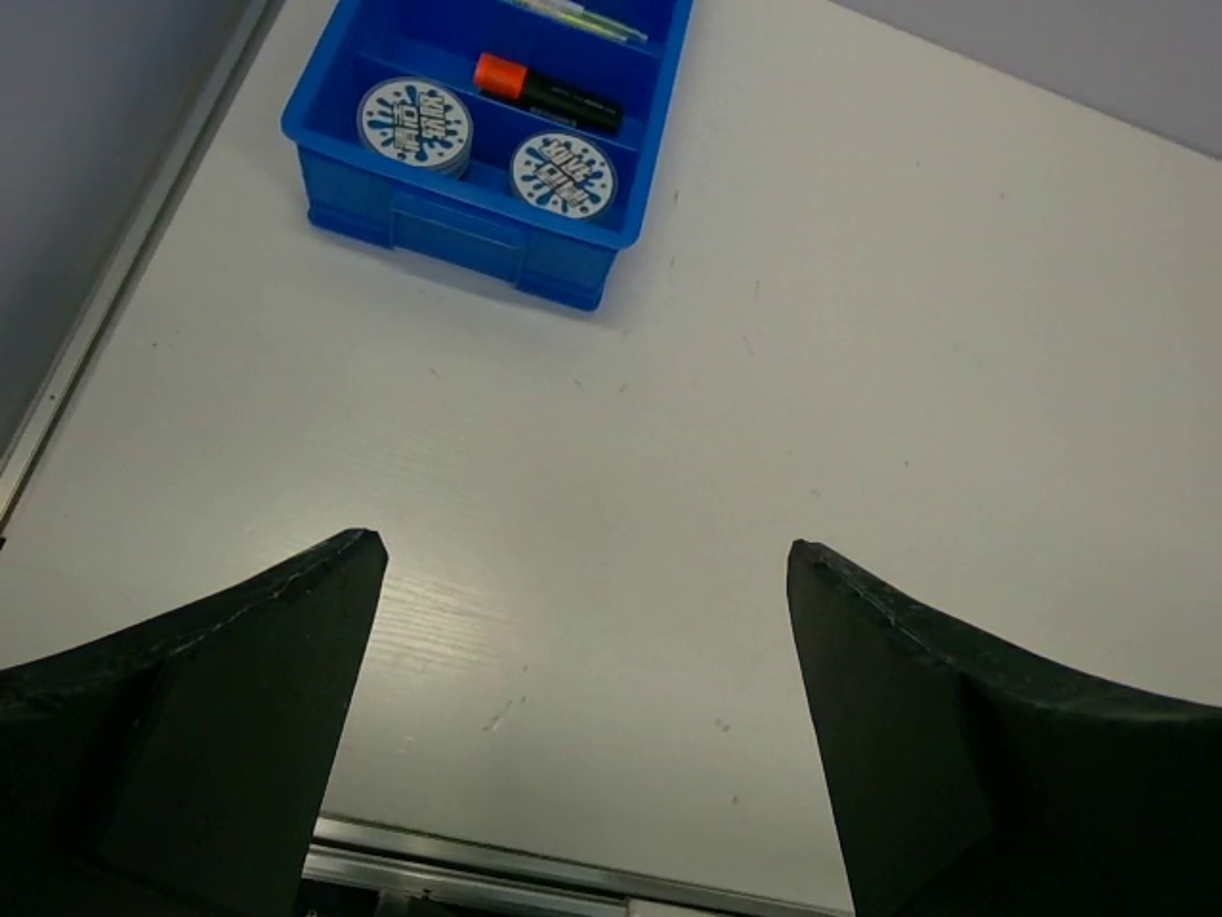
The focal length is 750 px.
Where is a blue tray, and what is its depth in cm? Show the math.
Position in the image: (468, 220)
Endpoints: (301, 78), (655, 159)
Apparent size = sqrt((655 - 301)^2 + (159 - 78)^2) = 363 px
Actual size: about 19.9 cm
Depth = focal length * actual size / apparent size = 750 * 19.9 / 363 = 41.1 cm
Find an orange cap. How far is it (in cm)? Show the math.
Position in the image: (503, 77)
Endpoints: (477, 69), (524, 85)
Apparent size = sqrt((524 - 477)^2 + (85 - 69)^2) = 50 px
Actual size: about 3.3 cm
Depth = focal length * actual size / apparent size = 750 * 3.3 / 50 = 49.5 cm
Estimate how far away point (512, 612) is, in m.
0.422
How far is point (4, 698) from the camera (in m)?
0.065
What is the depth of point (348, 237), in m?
0.468
